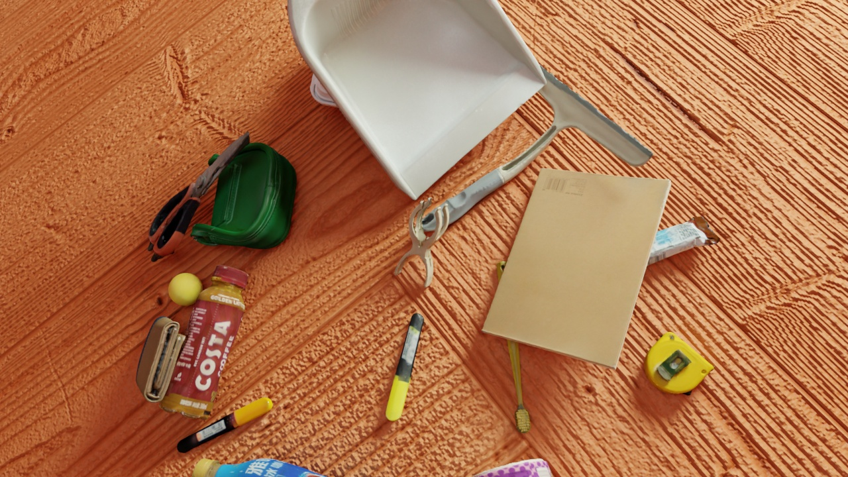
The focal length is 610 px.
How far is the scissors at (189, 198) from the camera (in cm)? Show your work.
Opposite edges: (243, 134), (156, 260)
True size across the line of sight ≈ 18.6 cm
Size in the image = sqrt((243 - 156)^2 + (260 - 134)^2) = 153 px
Depth = focal length * true size / size in the image = 610 * 18.6 / 153 = 74.2 cm
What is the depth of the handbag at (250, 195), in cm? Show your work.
Opposite edges: (250, 142), (250, 248)
True size across the line of sight ≈ 13.1 cm
Size in the image = 248 - 142 = 106 px
Depth = focal length * true size / size in the image = 610 * 13.1 / 106 = 75.4 cm
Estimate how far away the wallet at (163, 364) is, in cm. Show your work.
Opposite edges: (171, 319), (145, 398)
True size across the line of sight ≈ 9.5 cm
Size in the image = sqrt((171 - 145)^2 + (398 - 319)^2) = 83 px
Depth = focal length * true size / size in the image = 610 * 9.5 / 83 = 69.8 cm
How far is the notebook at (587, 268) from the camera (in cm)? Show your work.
Opposite edges: (601, 174), (548, 351)
True size across the line of sight ≈ 19.9 cm
Size in the image = sqrt((601 - 548)^2 + (351 - 174)^2) = 185 px
Depth = focal length * true size / size in the image = 610 * 19.9 / 185 = 65.6 cm
